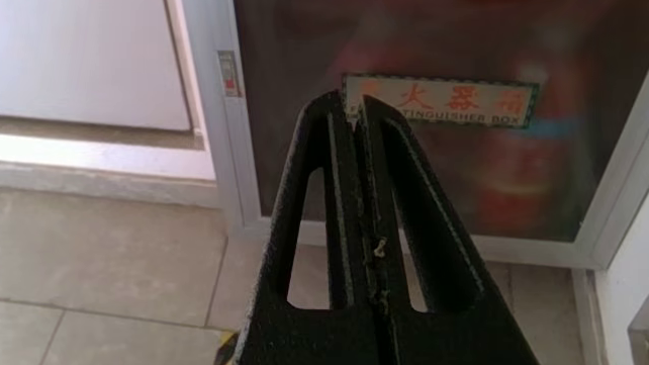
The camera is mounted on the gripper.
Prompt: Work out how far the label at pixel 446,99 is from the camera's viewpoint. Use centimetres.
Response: About 94 cm.

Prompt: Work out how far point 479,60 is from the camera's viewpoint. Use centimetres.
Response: About 88 cm.

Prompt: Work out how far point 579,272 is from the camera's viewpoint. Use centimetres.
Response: About 129 cm.

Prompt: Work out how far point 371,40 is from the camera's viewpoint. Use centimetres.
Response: About 88 cm.

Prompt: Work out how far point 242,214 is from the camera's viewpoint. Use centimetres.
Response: About 121 cm.

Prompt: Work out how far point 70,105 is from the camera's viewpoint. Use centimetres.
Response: About 136 cm.

